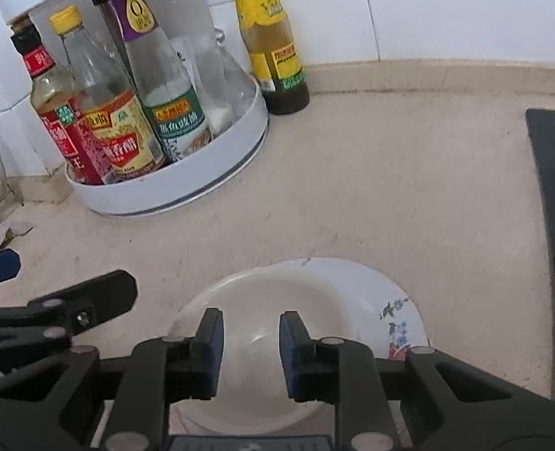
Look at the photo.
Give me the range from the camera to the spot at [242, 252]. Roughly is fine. The z-distance from the camera to the spot at [242, 252] is 41 centimetres.
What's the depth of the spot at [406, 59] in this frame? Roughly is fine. The depth of the spot at [406, 59] is 54 centimetres.
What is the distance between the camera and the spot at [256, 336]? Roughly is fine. The z-distance from the camera to the spot at [256, 336] is 29 centimetres.
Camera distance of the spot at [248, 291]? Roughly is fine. The spot at [248, 291] has a depth from the camera of 28 centimetres.
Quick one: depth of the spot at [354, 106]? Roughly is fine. The camera sees the spot at [354, 106] at a depth of 57 centimetres.
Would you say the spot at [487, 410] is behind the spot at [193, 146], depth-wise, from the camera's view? No
